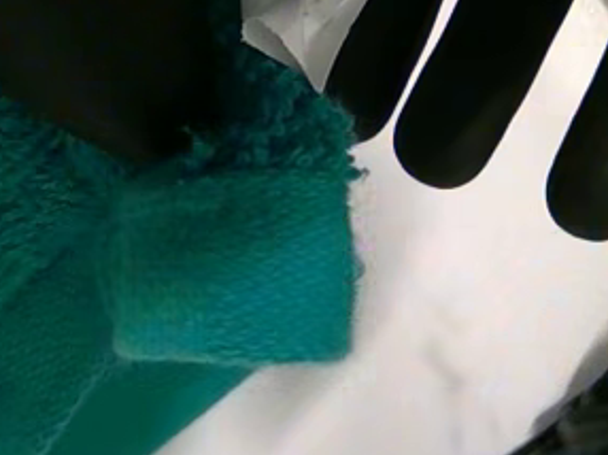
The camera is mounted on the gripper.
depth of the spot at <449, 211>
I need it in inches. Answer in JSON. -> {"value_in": 11.0}
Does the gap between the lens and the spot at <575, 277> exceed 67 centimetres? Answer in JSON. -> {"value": false}
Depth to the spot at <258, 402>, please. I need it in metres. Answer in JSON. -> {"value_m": 0.189}
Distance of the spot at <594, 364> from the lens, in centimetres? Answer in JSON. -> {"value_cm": 30.1}
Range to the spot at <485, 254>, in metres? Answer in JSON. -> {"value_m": 0.284}
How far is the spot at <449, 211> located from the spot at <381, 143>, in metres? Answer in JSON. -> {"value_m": 0.034}
